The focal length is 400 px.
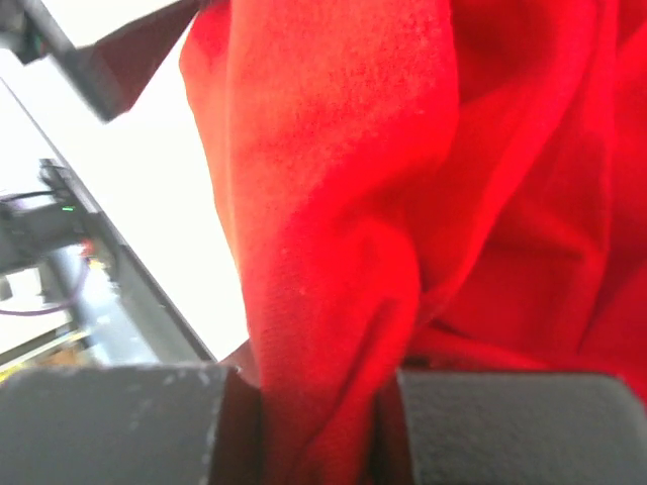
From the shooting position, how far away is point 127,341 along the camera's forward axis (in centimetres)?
61.3

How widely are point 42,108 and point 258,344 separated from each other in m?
0.565

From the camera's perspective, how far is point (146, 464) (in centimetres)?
2.9

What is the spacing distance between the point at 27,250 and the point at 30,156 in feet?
0.504

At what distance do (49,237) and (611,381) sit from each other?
61.2 centimetres

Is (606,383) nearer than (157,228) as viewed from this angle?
Yes

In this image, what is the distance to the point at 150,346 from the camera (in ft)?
1.772

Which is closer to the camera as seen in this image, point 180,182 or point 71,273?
point 180,182

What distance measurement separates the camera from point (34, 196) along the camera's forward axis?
0.536 metres

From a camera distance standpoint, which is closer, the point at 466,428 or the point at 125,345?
the point at 466,428

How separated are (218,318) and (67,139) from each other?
0.992 feet

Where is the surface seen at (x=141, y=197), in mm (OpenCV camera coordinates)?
(-184, -50, 392)

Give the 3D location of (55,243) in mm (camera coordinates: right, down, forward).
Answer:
(-358, -7, 518)

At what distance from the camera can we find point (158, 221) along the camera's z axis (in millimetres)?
386

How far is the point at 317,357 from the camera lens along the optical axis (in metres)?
0.071

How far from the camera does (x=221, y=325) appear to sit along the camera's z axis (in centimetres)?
38.2

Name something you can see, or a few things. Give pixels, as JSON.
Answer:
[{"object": "red t-shirt", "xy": [404, 182]}]

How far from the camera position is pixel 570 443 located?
3.0cm
